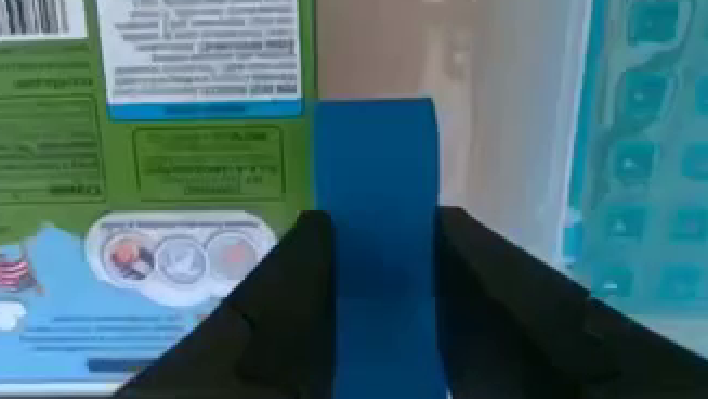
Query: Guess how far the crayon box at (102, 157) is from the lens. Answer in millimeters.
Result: About 116 mm from the camera.
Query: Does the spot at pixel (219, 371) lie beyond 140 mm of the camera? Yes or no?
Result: No
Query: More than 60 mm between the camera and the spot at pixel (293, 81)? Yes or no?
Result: Yes
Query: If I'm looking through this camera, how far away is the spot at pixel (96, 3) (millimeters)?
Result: The spot at pixel (96, 3) sits about 107 mm away.
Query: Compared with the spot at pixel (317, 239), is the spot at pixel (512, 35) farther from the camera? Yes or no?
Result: Yes
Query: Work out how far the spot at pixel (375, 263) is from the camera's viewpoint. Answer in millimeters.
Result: Close to 103 mm.
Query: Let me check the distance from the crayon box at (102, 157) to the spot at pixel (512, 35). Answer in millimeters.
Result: I'd say 93 mm.
